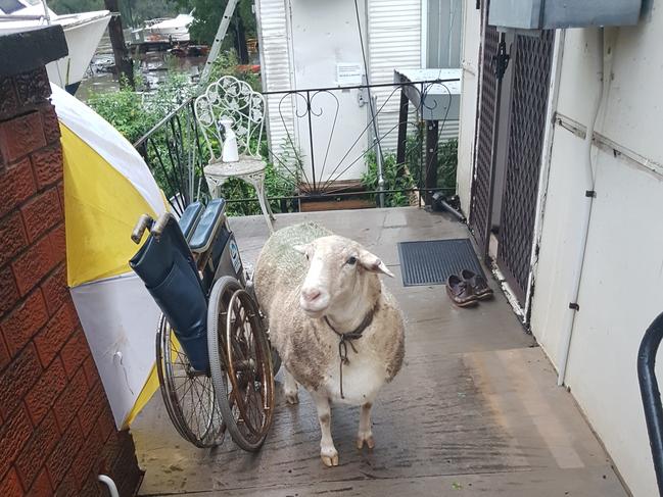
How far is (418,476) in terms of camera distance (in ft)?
8.12

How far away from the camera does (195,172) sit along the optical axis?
702cm

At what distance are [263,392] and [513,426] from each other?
4.35 ft

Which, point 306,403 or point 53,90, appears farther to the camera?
point 306,403

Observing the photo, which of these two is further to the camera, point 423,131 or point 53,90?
point 423,131

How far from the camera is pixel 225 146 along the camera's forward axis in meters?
5.29

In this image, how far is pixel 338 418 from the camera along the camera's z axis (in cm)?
293

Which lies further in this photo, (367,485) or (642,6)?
(367,485)

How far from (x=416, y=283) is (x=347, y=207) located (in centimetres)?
409

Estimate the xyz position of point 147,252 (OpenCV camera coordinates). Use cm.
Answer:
(-64, 1, 184)

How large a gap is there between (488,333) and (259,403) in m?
1.67

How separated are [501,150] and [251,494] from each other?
3.21 metres

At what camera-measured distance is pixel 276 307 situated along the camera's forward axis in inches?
112

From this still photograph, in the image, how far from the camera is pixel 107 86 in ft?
73.4

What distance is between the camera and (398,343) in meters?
2.50

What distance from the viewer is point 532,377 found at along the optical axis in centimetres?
309

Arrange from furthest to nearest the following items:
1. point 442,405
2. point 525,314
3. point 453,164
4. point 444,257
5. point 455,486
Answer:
point 453,164
point 444,257
point 525,314
point 442,405
point 455,486

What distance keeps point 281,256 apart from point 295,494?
4.11 ft

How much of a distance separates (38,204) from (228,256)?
142 cm

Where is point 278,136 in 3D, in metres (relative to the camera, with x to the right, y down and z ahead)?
(-0.84, -1.78, 8.29)

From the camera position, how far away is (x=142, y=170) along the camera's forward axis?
2.21 meters

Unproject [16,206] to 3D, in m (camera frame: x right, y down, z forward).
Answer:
(-0.93, -0.12, 1.54)

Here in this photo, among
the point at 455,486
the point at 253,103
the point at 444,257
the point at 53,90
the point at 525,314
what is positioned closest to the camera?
the point at 53,90
